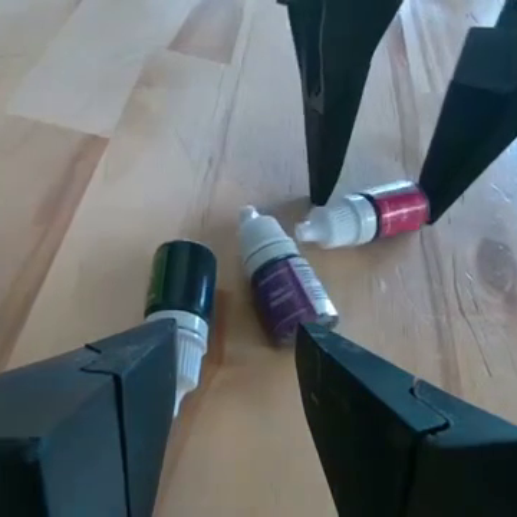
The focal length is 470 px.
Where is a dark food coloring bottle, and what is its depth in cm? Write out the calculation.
Pixel: (290, 293)
Endpoints: (253, 287), (305, 258)
Apparent size = √((305 - 253)² + (287 - 258)²) = 60 px
Actual size ≈ 1.8 cm
Depth = focal length · actual size / apparent size = 470 · 1.8 / 60 = 14.1 cm
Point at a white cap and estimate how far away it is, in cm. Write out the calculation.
Pixel: (341, 223)
Endpoints: (329, 204), (343, 245)
Apparent size = √((343 - 329)² + (245 - 204)²) = 43 px
Actual size ≈ 1.5 cm
Depth = focal length · actual size / apparent size = 470 · 1.5 / 43 = 16.4 cm
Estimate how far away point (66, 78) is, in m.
0.20
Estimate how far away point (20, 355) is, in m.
0.13
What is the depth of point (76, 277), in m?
0.14
